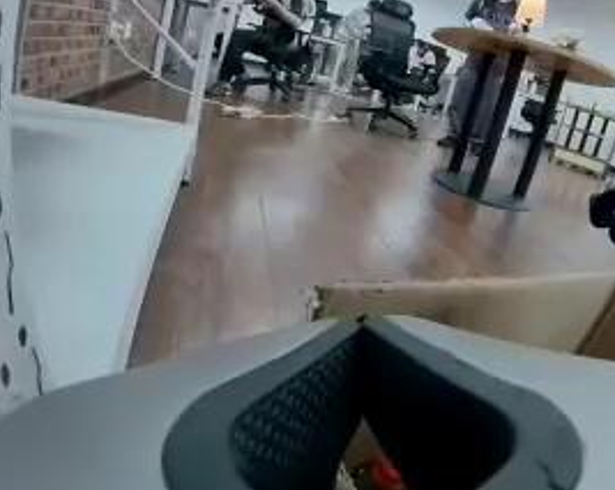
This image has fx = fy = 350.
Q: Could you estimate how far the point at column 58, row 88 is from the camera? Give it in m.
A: 1.130 m
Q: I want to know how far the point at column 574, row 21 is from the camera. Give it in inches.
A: 132.4 in
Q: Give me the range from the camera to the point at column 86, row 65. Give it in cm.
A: 130.2 cm
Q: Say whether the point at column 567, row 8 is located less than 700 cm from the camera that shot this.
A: yes
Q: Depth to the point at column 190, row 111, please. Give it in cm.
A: 91.9 cm
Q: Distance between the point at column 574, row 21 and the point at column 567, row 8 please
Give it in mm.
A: 280 mm
